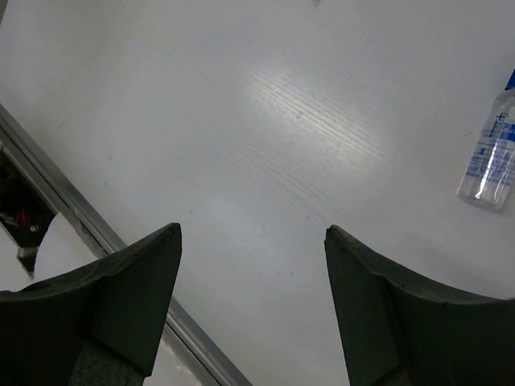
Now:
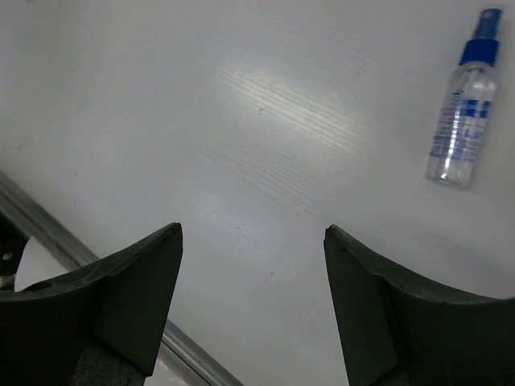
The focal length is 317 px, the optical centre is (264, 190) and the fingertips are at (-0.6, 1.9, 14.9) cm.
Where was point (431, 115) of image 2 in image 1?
[471, 136]
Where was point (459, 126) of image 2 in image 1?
[500, 149]
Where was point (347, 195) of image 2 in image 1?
[377, 205]
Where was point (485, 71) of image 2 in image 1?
out of view
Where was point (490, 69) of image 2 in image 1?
out of view
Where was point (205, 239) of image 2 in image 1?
[227, 235]
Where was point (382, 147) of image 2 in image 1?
[417, 162]
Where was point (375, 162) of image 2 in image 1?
[409, 176]
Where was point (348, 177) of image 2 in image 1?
[380, 188]
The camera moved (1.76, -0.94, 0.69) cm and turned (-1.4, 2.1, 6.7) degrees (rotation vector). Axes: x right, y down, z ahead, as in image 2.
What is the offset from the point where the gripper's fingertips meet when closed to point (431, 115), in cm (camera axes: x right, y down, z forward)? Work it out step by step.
Same point in image 1: (471, 136)
Lens distortion: small
Without the rotation = (471, 136) rotated by (1.4, -2.1, -6.7) degrees = (448, 107)
Shift in x = 448 - 431 = 17 px
Pixels from centre = 448 - 264 = 184 px
Depth = (focal length * move right - pixels from centre * move ahead) / shift = (317 * 1.76 - 184 * 0.69) / 17 = (557.92 - 126.96) / 17 = 430.96 / 17 = 25.4 cm
Right of the camera = (x - centre x) * depth / focal length = (431 - 264) * 25.4 / 317 = 13.4 cm
Down from the camera = (y - centre y) * depth / focal length = (115 - 190) * 25.4 / 317 = -6.0 cm
From the fingertips = (right, down, depth) - fingertips = (13.4, -6.0, 25.4) - (-0.6, 1.9, 14.9) = (14.0, -7.9, 10.5) cm
Between the fingers? no
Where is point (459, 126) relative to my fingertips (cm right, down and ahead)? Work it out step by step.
Same point in image 1: (500, 149)
Lens distortion: small
Without the rotation = (500, 149) rotated by (1.4, -2.1, -6.7) degrees = (477, 116)
Shift in x = 477 - 459 = 18 px
Pixels from centre = 477 - 264 = 213 px
Depth = (focal length * move right - pixels from centre * move ahead) / shift = (317 * 1.76 - 213 * 0.69) / 18 = (557.92 - 146.97) / 18 = 410.95 / 18 = 22.8 cm
Right of the camera ≈ 14.2 cm
Down from the camera ≈ -4.7 cm
From the fingertips = (right, down, depth) - fingertips = (14.2, -4.7, 22.8) - (-0.6, 1.9, 14.9) = (14.8, -6.6, 7.9) cm
Between the fingers? no
